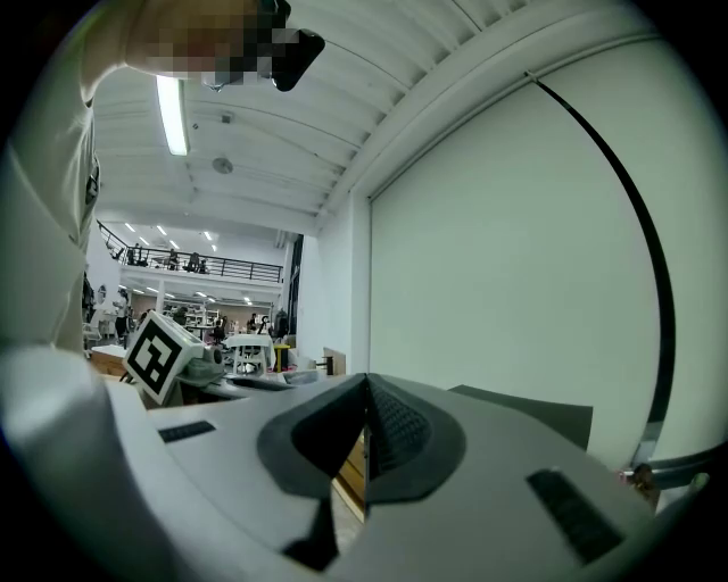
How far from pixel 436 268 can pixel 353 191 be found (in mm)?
1297

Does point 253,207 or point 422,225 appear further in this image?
point 253,207

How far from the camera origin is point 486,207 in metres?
0.755

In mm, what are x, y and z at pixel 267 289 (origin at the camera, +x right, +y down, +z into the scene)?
(-3991, -97, 6384)

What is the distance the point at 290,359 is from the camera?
9.979 ft

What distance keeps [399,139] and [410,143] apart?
89 millimetres

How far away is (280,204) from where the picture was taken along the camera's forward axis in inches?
87.12

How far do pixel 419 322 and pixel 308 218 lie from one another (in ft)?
7.653

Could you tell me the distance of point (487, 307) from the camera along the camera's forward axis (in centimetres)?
73.5

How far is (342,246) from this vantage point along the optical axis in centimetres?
176.0

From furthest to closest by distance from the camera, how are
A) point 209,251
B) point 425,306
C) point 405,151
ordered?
point 209,251, point 405,151, point 425,306

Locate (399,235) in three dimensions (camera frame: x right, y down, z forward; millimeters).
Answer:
(264, -447, 1323)

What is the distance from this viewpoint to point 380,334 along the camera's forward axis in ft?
4.550

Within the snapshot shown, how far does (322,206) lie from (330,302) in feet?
4.675

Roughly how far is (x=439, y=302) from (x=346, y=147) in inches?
66.73

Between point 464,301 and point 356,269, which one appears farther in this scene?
point 356,269

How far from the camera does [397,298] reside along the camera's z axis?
127.4 centimetres

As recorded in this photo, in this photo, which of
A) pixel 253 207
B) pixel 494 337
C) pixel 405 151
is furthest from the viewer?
pixel 253 207

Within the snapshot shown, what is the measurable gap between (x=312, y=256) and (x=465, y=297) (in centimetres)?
254.5

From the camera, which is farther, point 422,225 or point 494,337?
point 422,225

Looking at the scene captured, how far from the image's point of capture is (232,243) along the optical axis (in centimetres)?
567.7

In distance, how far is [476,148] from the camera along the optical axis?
2.545ft

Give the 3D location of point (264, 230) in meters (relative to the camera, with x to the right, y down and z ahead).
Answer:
(-3.790, -2.283, 5.630)
